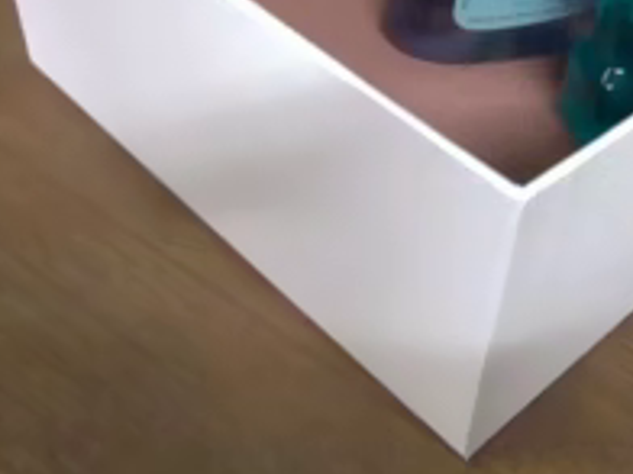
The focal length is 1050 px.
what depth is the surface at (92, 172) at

Looks like 31.3cm.

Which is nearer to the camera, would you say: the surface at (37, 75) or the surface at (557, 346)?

The surface at (557, 346) is closer.

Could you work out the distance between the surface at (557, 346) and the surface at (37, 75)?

About 19.0cm.

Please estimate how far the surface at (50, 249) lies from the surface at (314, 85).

I'd say 11.6cm.

